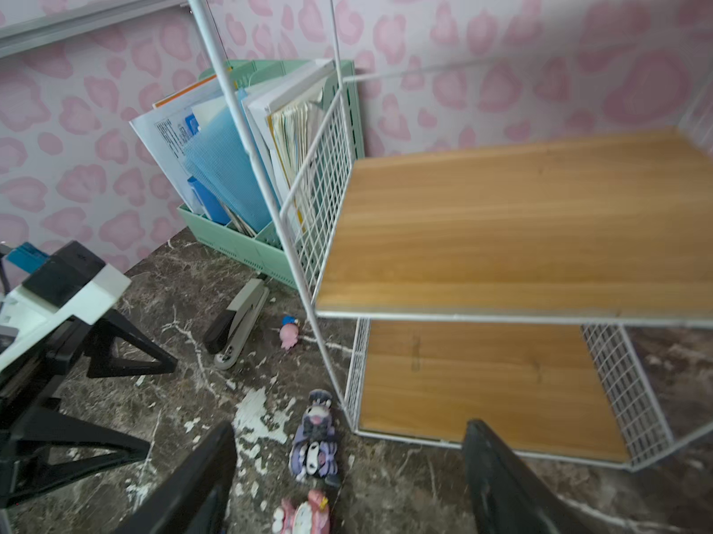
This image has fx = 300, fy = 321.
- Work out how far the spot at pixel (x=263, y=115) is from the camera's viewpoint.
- 42.9 centimetres
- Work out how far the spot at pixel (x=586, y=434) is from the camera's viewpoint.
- 33.9 centimetres
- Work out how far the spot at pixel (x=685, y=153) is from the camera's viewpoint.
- 24.7 centimetres
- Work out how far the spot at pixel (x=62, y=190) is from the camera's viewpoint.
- 56.7 centimetres
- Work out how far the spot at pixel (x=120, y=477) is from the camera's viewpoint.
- 38.3 centimetres
